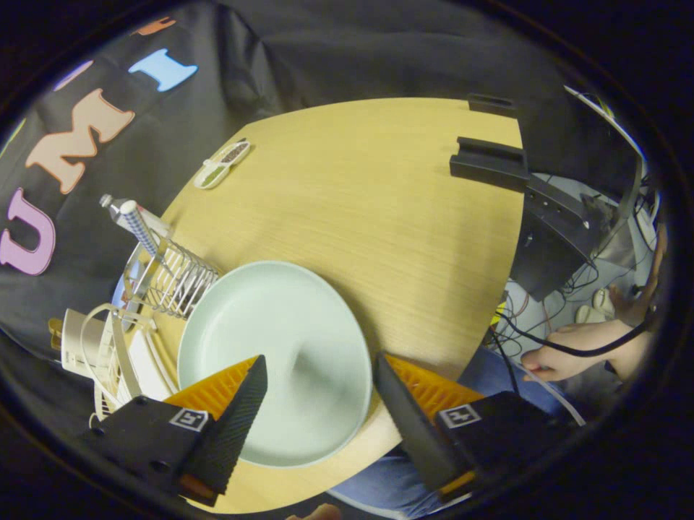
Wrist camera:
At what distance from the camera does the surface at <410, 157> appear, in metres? The depth is 0.238 m.
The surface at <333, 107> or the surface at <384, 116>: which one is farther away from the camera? The surface at <333, 107> is more distant.
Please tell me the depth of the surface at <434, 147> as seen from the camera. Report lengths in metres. About 0.230 m.
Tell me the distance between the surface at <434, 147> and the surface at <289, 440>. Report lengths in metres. Roughly 0.353 m in a straight line.
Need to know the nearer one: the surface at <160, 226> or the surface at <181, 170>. The surface at <160, 226> is nearer.
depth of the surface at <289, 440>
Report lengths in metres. Looks like 0.123 m.
